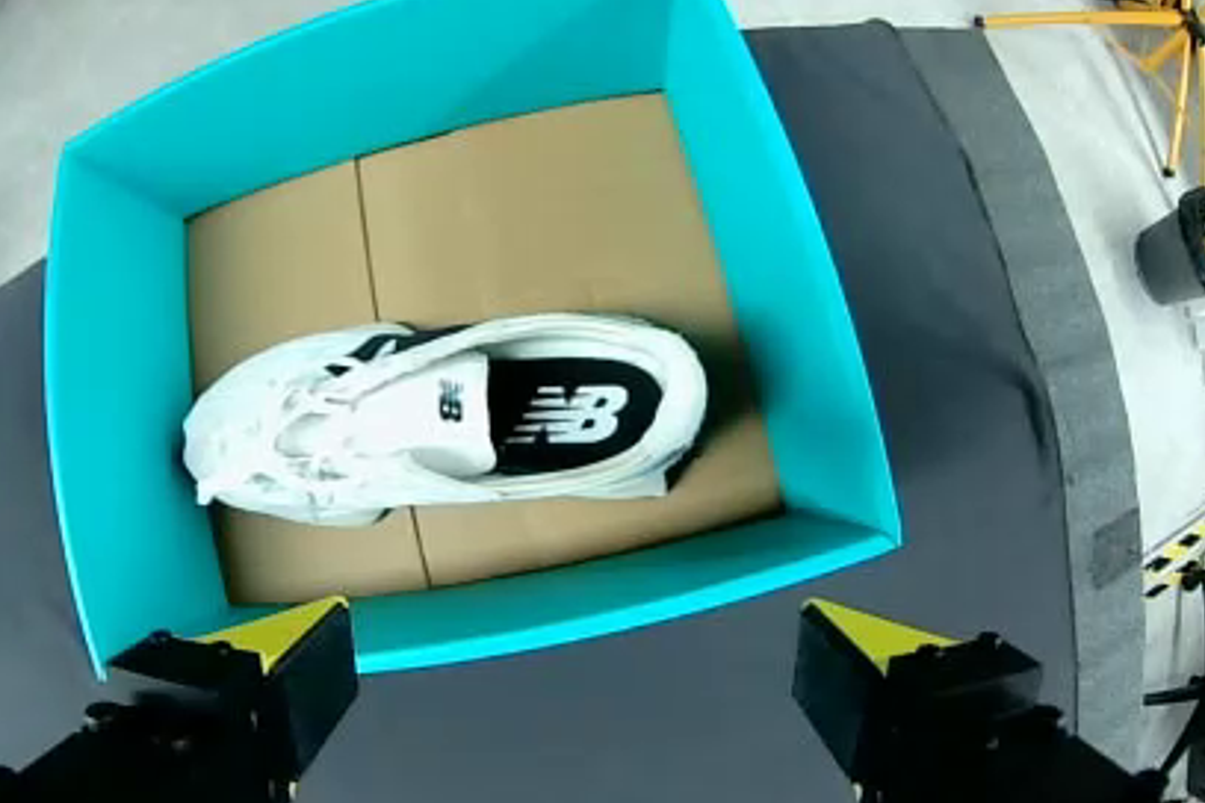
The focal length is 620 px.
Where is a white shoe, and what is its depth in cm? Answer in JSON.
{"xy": [338, 426], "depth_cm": 27.1}
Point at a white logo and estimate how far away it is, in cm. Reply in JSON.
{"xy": [580, 417], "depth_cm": 30.6}
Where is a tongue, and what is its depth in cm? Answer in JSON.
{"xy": [429, 417], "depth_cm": 26.3}
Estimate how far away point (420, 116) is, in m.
0.353
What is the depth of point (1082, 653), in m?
0.323
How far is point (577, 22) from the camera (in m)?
0.296
